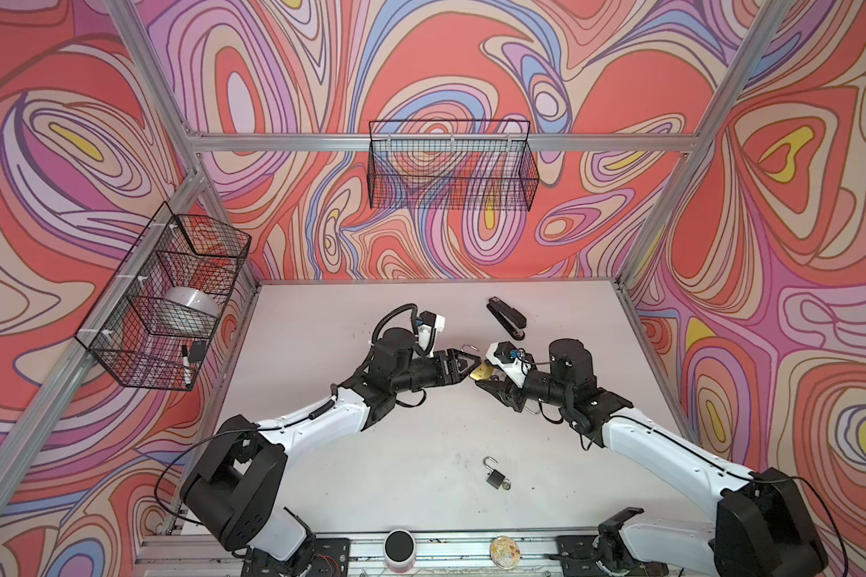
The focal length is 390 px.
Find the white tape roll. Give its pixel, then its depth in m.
(192, 310), 0.707 m
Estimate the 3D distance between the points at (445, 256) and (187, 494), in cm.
92.9
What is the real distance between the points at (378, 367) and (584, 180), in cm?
78.1
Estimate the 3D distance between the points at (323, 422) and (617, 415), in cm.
43.7
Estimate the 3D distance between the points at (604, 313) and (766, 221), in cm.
45.4
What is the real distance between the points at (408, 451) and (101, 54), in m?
0.967
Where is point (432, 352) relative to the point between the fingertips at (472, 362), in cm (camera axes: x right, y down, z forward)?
-8.4, -2.5, -6.5
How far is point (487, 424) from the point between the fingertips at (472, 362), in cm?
22.1
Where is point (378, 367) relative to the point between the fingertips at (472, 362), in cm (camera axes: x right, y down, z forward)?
-17.8, -0.6, -13.7
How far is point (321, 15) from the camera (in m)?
0.768
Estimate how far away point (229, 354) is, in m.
1.107
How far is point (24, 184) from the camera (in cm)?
54.9
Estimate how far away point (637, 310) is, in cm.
123.4
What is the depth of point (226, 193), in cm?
102.9
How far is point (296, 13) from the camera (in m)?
0.760
